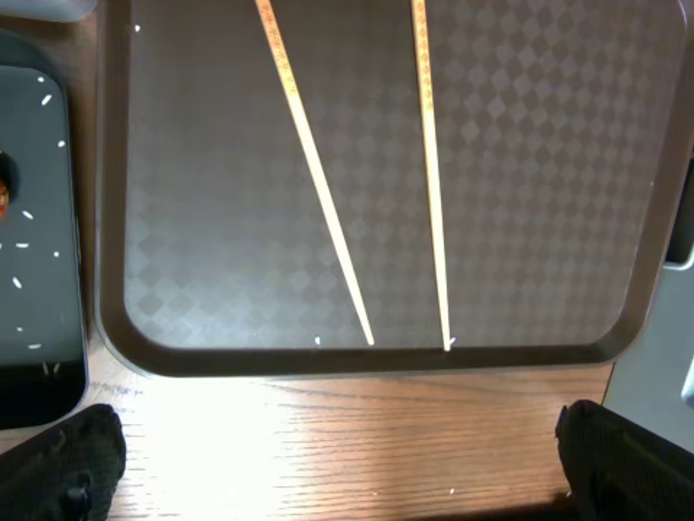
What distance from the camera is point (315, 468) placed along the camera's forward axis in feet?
1.101

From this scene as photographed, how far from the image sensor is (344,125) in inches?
11.31

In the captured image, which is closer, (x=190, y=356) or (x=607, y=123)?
(x=190, y=356)

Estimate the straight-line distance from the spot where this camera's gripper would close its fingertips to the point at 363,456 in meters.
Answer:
0.275

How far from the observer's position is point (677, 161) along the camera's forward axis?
1.217ft

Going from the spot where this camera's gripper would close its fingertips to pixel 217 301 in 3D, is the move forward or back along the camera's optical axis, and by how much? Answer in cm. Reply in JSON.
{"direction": "forward", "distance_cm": 19.1}

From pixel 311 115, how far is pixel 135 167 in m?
0.105

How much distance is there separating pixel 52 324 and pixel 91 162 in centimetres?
9.3

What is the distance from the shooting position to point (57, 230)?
247 mm

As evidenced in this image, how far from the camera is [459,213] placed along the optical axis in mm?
327

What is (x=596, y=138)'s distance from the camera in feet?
1.149

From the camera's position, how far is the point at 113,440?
0.097 meters

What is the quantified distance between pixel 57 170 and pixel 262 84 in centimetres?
11.9

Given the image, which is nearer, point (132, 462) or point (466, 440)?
point (132, 462)

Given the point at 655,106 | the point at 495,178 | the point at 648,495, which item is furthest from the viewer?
the point at 655,106

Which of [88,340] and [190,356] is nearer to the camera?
[88,340]

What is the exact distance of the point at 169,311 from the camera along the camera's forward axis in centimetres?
27.8

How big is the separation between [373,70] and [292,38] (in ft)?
0.171

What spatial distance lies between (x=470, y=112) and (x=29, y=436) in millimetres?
339

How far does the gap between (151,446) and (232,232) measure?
0.479 feet

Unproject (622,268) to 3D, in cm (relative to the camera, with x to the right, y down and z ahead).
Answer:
(22.5, 0.6, 38.6)

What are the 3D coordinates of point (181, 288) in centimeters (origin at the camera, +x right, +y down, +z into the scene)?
(-9.9, 1.7, 27.7)

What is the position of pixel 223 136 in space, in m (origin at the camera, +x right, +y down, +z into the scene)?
(-0.071, -0.070, 0.266)

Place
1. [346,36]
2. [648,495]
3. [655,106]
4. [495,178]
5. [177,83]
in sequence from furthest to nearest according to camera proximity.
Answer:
[655,106]
[495,178]
[346,36]
[177,83]
[648,495]

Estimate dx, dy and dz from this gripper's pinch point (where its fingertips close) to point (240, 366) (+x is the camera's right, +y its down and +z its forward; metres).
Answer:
(-0.065, 0.033, 0.200)

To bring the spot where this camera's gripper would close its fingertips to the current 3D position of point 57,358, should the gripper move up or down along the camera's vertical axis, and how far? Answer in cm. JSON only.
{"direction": "down", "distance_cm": 2.1}

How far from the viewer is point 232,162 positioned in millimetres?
271
